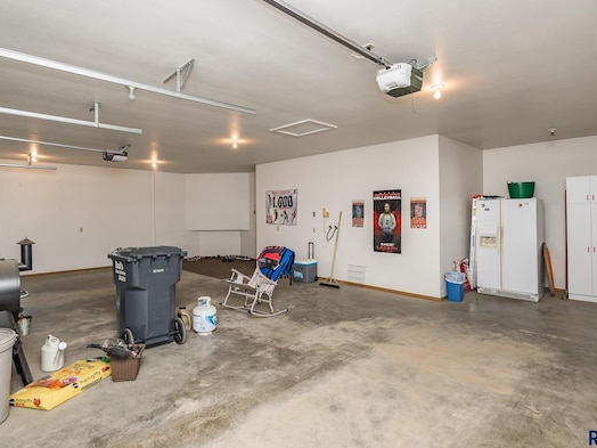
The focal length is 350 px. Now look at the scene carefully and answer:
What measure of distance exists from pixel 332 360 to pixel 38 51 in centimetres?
400

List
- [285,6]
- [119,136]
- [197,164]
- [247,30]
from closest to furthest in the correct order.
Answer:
[285,6], [247,30], [119,136], [197,164]

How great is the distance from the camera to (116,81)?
9.38 ft

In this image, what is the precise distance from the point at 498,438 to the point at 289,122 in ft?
14.3

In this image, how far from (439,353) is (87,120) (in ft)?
18.0

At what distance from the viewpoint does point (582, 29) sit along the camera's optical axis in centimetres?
279

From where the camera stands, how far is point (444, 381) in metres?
3.24

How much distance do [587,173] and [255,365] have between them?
6.83 meters

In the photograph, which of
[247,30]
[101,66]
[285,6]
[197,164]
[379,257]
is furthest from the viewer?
[197,164]

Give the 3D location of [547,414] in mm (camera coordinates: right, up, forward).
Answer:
(1871, -1438, 2758)

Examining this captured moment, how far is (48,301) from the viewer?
5.86m

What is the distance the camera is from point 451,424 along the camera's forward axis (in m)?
2.59

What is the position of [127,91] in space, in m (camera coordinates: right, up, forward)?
(-1.96, 1.51, 3.83)

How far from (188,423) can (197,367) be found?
3.12ft

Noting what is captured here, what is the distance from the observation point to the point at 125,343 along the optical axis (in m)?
3.61

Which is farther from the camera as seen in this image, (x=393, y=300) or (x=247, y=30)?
(x=393, y=300)

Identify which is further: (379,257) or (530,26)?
(379,257)

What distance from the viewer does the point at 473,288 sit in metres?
6.99

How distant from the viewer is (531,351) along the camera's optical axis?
157 inches

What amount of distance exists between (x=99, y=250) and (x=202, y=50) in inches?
336

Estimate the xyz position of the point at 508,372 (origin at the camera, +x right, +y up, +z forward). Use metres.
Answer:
(2.00, -1.42, 3.46)

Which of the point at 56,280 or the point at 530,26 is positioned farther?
the point at 56,280

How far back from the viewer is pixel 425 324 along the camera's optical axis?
4894mm
